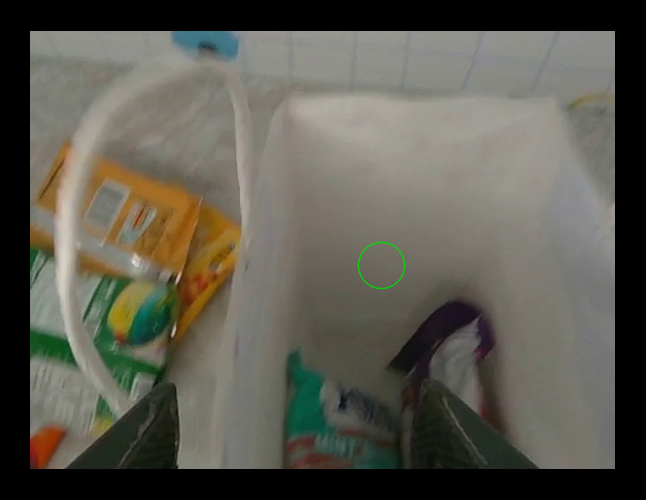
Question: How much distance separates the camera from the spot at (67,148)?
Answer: about 18.9 inches

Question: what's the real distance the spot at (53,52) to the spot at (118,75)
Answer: about 5.2 inches

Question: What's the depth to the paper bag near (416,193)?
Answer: about 10.9 inches

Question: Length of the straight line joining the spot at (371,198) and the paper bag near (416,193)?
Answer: about 0.9 inches

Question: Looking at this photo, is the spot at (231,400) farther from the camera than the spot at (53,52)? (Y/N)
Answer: N

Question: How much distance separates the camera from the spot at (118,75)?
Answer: about 25.2 inches

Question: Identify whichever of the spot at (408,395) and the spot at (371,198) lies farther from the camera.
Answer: the spot at (408,395)

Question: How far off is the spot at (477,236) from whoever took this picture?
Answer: about 12.5 inches

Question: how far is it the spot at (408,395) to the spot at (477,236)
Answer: about 5.4 inches

